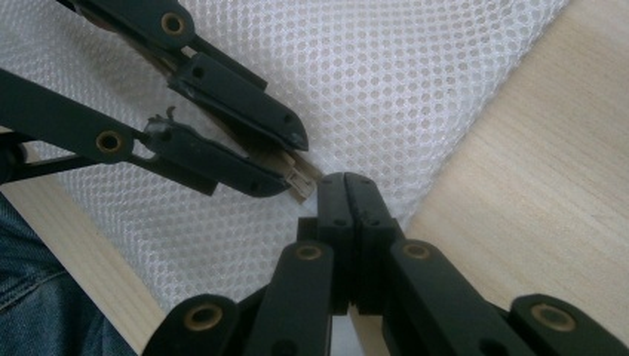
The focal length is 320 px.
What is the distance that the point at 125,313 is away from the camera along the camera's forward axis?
12.5 cm

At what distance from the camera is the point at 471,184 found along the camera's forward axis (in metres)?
0.11

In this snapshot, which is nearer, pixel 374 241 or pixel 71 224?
pixel 374 241

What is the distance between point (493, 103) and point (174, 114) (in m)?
0.11

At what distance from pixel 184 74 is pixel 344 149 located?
0.06 m

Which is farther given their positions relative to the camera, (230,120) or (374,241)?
(230,120)

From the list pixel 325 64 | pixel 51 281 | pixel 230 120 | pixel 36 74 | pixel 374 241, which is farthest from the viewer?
pixel 51 281

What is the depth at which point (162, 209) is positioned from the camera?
119 millimetres

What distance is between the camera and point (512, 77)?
10.7cm

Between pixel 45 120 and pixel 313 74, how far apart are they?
7.9 centimetres

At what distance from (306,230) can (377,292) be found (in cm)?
2.1

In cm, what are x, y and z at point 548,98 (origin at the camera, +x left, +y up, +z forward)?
(-7.7, 2.6, 10.5)

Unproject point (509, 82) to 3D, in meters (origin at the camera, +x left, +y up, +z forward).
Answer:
(-0.066, 0.032, 0.108)

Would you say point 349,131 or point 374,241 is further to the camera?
point 349,131

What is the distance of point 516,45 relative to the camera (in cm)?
10.3

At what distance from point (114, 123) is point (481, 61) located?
0.11 meters

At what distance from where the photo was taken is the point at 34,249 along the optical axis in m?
0.22

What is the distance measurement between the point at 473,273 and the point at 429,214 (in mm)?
23

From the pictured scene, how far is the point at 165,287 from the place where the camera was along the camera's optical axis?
11.6 centimetres

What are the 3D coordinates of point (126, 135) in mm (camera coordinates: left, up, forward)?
(44, 10, 75)

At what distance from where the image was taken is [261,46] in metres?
0.12

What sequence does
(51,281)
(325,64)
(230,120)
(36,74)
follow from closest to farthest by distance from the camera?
(230,120) → (325,64) → (36,74) → (51,281)

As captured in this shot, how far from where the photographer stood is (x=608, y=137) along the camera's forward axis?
10.1 centimetres
